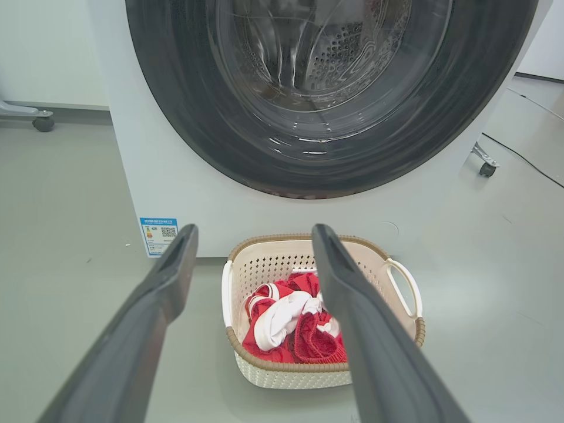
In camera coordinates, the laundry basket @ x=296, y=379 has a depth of 39.4 cm.
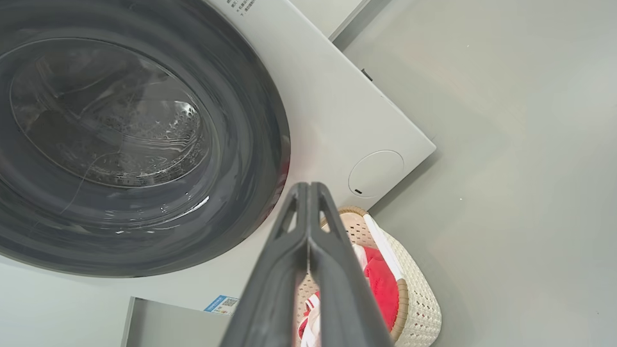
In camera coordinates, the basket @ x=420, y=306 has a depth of 39.2 cm.
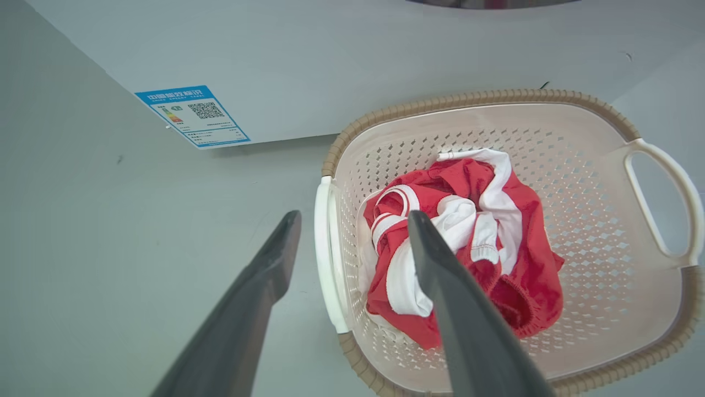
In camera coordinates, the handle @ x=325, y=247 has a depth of 19.5 cm.
